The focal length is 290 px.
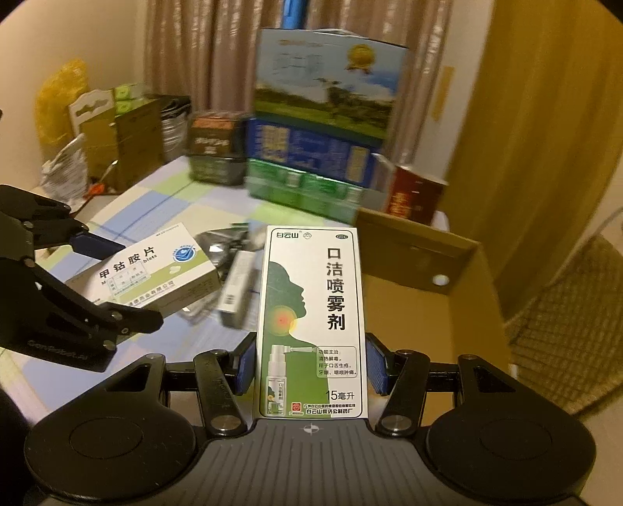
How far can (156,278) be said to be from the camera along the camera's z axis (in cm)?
19.2

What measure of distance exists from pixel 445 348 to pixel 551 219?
0.586m

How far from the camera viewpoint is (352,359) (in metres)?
0.125

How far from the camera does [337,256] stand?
15.0cm

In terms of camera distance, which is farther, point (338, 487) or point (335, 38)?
point (335, 38)

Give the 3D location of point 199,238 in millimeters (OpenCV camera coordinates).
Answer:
(-182, -51, 463)

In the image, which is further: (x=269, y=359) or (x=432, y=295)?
(x=432, y=295)

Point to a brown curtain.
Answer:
(203, 51)

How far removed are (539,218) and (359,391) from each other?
32.78 inches

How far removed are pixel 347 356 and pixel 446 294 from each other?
1.431ft

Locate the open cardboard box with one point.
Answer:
[420,304]

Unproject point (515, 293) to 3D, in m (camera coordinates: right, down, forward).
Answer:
(0.694, 0.083, 0.803)

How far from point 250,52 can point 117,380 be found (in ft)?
5.682

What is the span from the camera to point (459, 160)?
0.625 meters

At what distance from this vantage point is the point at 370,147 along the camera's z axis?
0.496m

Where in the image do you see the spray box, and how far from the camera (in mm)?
(312,323), 132 mm

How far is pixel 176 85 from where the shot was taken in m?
1.495

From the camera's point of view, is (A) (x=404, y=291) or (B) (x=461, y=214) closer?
(A) (x=404, y=291)

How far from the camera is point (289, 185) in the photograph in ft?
1.974

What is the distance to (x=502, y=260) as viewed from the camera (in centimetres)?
74.9
